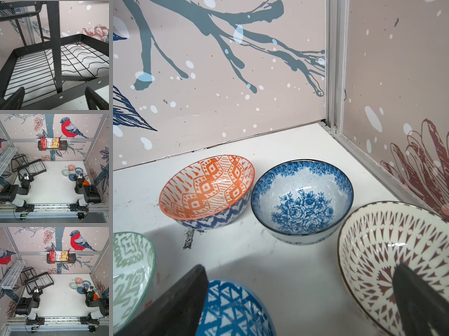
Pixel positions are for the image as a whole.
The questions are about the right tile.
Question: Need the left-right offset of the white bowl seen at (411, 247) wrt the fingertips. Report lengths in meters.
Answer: Right: 0.114 m.

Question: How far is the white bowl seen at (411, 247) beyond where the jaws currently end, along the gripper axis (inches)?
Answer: 2.9 in.

